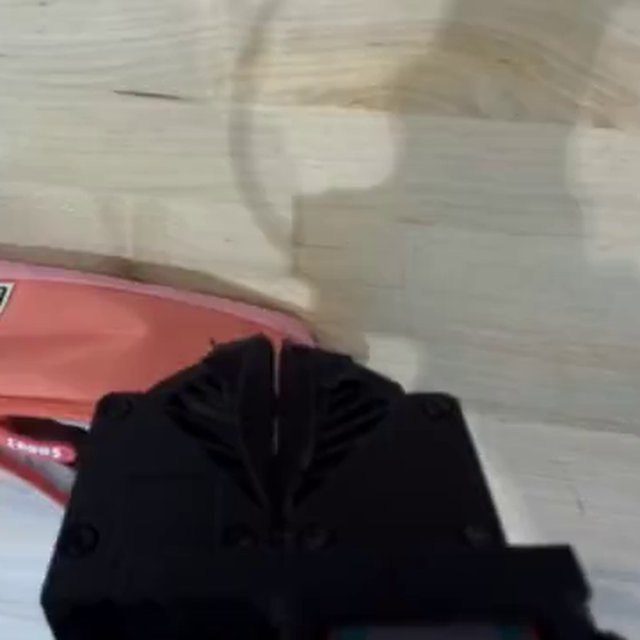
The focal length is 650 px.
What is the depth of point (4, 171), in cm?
31.3
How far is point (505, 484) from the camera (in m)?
0.330
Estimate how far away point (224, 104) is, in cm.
28.2
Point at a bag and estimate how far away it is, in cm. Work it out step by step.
Location: (52, 329)
Edge pixels: (37, 487), (77, 270)
Span in the image = √((77 − 37)² + (487 − 270)²) = 221 px
Actual span ≈ 9.6 cm
Depth = focal length × actual span ÷ span in the image = 650 × 9.6 ÷ 221 = 28.2 cm
